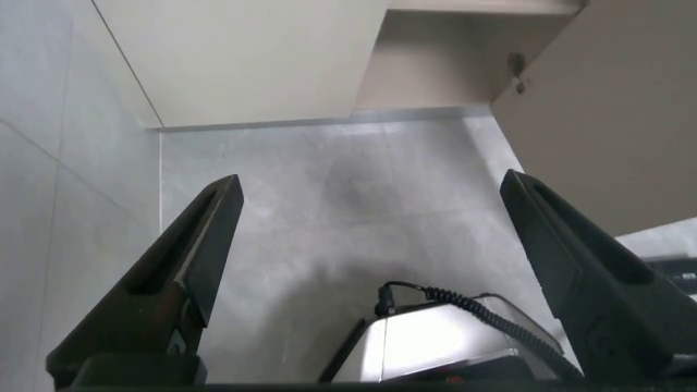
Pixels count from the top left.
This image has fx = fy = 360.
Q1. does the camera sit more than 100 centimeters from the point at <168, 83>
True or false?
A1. False

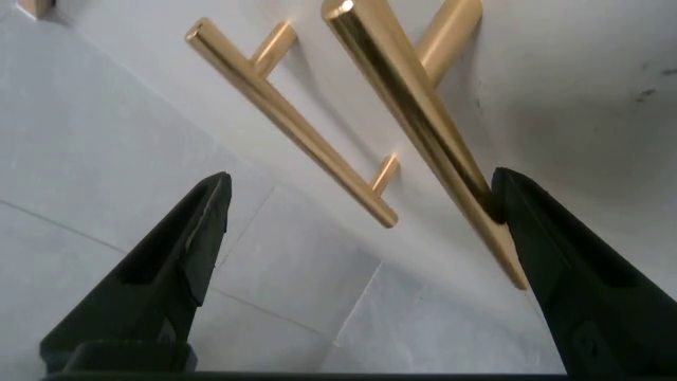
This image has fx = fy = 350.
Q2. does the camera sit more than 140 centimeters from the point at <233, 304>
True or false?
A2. False

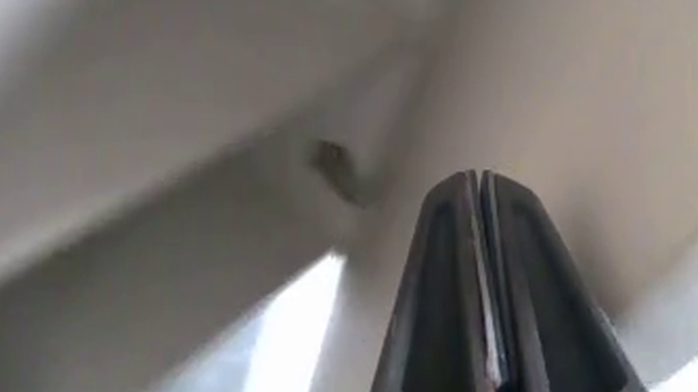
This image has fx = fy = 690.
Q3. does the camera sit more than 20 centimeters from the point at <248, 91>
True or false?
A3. True

